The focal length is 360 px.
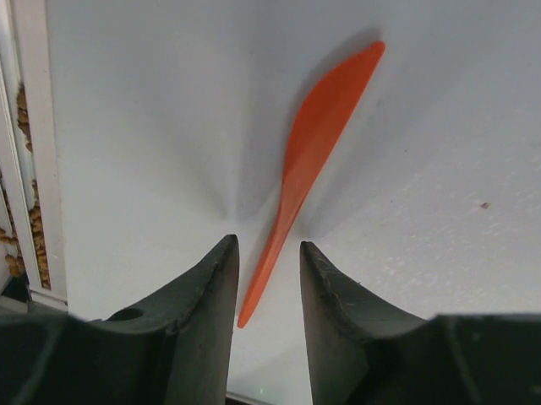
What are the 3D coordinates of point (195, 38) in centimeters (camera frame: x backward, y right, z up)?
(-9.3, -1.9, 4.2)

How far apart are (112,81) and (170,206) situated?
5.8cm

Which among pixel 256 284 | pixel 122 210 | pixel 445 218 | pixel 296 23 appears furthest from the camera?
pixel 256 284

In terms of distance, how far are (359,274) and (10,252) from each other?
1.101ft

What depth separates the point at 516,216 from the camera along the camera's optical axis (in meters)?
0.120

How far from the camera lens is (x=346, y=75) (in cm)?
9.3

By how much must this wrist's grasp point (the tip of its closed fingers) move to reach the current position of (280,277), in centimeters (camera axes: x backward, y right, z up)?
(-3.2, 0.7, -1.9)

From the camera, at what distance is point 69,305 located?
27.7 centimetres

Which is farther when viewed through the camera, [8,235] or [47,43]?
[8,235]

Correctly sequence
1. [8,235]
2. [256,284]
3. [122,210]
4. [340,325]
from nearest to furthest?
[340,325] < [122,210] < [256,284] < [8,235]

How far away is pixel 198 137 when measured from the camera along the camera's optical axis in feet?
0.392

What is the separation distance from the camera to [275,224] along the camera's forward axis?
14.7 centimetres

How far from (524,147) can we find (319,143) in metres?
0.057

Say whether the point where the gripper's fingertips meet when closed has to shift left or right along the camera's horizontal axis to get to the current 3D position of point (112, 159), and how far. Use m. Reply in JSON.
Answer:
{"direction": "left", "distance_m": 0.058}

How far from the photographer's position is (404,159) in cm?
11.1

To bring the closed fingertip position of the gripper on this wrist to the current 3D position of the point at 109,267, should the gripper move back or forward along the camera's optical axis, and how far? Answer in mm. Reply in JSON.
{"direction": "forward", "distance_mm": 60}

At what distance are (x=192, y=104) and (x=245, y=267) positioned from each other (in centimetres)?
9.4

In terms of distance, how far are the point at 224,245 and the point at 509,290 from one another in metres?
0.123

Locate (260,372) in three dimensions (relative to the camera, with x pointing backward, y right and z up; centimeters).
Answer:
(-32.5, -0.9, -15.3)

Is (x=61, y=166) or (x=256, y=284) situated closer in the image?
(x=61, y=166)

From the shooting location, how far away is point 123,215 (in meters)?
0.164

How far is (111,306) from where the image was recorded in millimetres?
262

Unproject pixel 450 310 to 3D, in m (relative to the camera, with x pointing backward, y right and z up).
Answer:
(-0.176, 0.088, -0.053)

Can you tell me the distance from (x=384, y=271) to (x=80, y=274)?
0.597 ft

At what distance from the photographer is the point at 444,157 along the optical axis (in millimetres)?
107

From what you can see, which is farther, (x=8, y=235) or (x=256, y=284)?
(x=8, y=235)

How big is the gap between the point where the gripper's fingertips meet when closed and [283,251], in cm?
1.6
